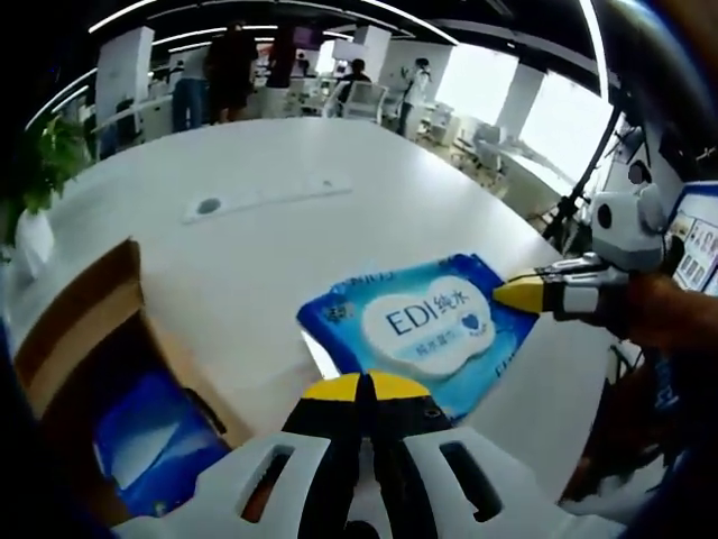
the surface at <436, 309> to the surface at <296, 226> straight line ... 0.22 m
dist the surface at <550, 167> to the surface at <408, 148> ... 3.95 m
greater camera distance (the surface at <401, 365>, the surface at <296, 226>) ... the surface at <296, 226>
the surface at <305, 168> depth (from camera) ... 0.44 m
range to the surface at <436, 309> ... 0.17 m
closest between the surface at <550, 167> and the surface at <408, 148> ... the surface at <408, 148>
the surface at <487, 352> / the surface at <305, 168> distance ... 0.44 m
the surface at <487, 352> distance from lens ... 0.15 m
